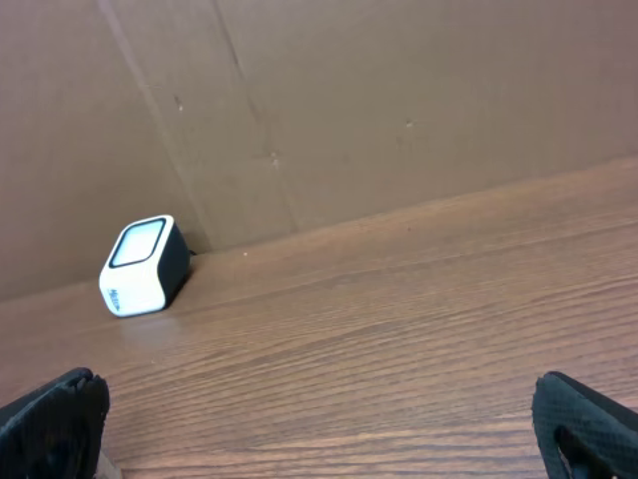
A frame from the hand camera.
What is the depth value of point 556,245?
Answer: about 429 millimetres
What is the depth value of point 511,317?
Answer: about 361 millimetres
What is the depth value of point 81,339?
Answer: about 567 millimetres
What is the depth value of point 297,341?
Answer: about 423 millimetres
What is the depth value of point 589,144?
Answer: about 551 millimetres
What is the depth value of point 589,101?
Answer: about 527 millimetres
